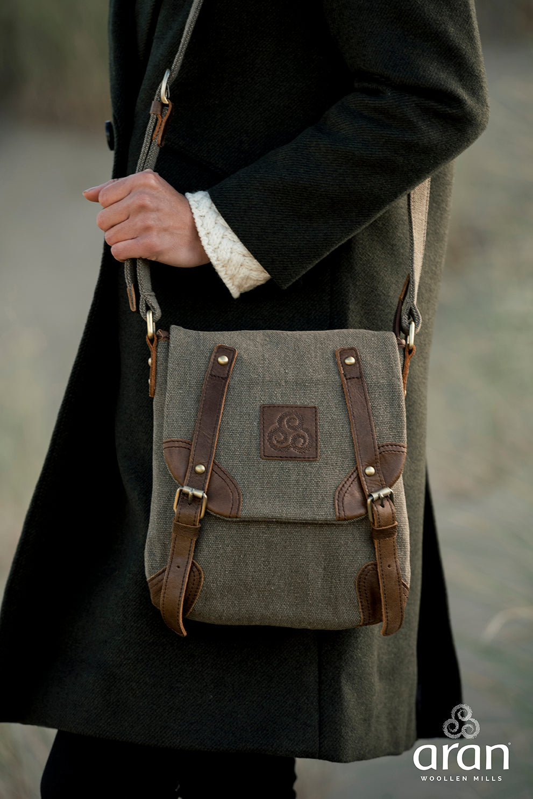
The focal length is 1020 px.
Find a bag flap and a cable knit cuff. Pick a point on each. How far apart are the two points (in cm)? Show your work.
Bag flap: at (285, 421), depth: about 89.7 cm
Cable knit cuff: at (225, 247), depth: about 93.7 cm
Offset across the image: about 16.9 cm
Depth offset = 93.7 - 89.7 = 4.0 cm
Total distance = sqrt(offset across the image^2 + depth offset^2) = sqrt(16.9^2 + 4.0^2) = 17.4 cm
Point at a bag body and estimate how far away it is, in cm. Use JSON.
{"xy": [279, 476], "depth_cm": 89.1}
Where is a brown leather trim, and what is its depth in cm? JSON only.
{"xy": [198, 483], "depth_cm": 88.5}
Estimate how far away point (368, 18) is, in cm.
90.2
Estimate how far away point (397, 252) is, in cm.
103.2
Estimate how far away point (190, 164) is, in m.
1.00
